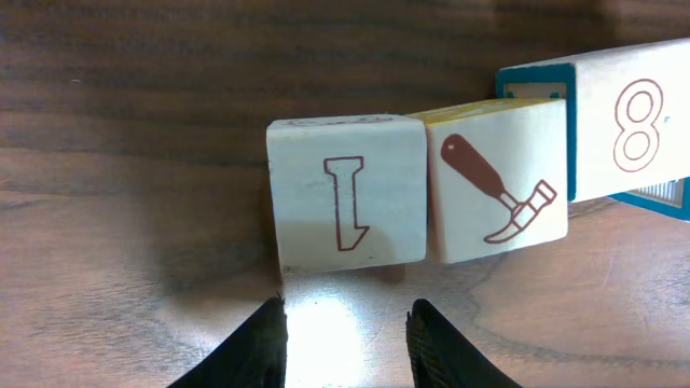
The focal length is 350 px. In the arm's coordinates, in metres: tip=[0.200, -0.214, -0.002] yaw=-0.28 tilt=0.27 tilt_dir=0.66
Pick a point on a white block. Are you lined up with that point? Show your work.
White block: at (621, 84)
Going straight down, the gripper lands at: (337, 295)
Offset right in the picture ≈ 0.055 m
Offset up in the picture ≈ 0.062 m
Picture right, in the arm's axes = (cos(yaw), sin(yaw)) = (cos(-0.28), sin(-0.28)) = (0.961, -0.276)
Picture up, in the arm's axes = (-sin(yaw), cos(yaw)) = (0.276, 0.961)
Move = offset right · picture right + offset up · picture up = 0.055 · (0.961, -0.276) + 0.062 · (0.276, 0.961) = (0.070, 0.044) m
Goal = tip + move = (0.200, -0.214) + (0.070, 0.044) = (0.270, -0.170) m
Distance to move = √(0.070² + 0.044²) = 0.083 m
Lined up (within 0.02 m)? 0.083 ≥ 0.02, so no
